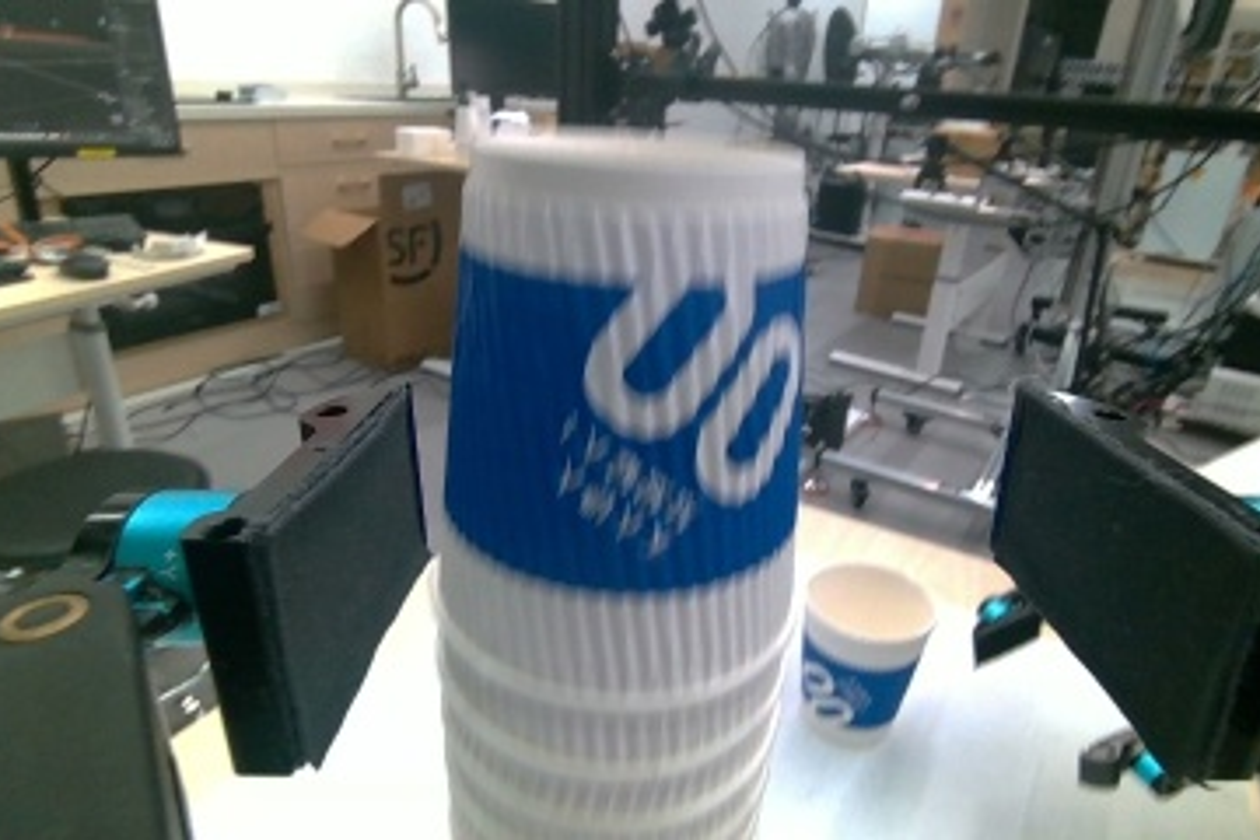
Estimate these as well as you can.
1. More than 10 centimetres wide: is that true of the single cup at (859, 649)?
no
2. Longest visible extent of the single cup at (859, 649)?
approximately 9.7 centimetres
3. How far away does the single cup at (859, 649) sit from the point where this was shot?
approximately 42.4 centimetres
